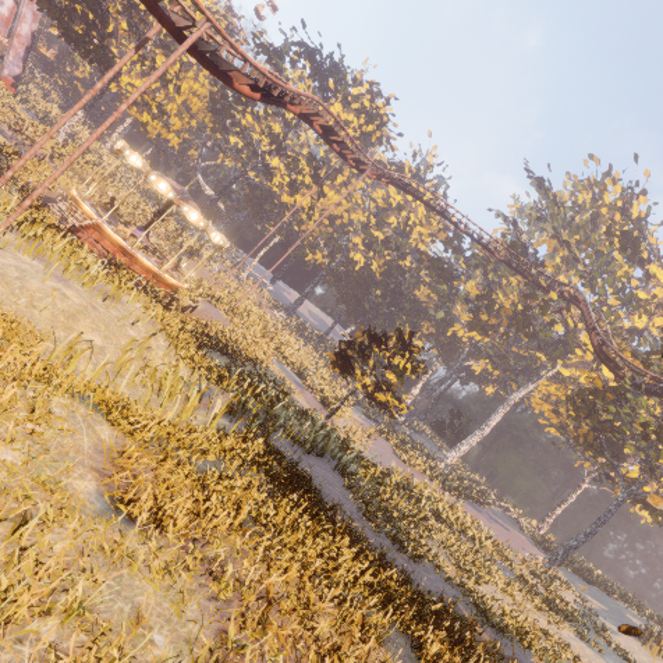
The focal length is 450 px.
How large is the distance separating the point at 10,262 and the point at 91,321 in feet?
8.60

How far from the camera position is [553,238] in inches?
1959

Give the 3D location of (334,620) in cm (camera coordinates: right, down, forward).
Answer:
(7, 453, 681)

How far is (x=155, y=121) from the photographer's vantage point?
43.9 m

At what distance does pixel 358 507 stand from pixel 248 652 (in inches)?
359

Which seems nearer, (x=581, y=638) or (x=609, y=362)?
(x=581, y=638)

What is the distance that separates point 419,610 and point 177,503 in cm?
529

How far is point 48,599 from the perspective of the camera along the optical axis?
174 inches

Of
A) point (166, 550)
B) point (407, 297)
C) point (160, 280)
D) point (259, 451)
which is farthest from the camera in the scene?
point (407, 297)

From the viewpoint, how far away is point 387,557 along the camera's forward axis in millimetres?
11046

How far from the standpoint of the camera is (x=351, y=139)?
95.2 feet

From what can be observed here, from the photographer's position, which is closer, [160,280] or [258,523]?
[258,523]

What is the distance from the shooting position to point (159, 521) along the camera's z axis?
6.73 meters

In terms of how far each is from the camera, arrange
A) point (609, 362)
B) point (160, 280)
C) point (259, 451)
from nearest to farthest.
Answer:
1. point (259, 451)
2. point (160, 280)
3. point (609, 362)

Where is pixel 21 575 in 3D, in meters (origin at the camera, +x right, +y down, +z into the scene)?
(-3.12, 2.49, 4.64)

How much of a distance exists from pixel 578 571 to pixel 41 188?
140ft

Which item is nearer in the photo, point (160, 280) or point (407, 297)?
point (160, 280)

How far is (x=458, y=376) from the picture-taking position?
76.1 m

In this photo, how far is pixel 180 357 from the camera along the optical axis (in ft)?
53.5

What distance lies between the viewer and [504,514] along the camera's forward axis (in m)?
43.5

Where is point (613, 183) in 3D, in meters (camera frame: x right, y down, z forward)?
(33.63, -17.55, 51.57)

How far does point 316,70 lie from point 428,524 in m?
50.1

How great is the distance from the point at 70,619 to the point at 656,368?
109 feet
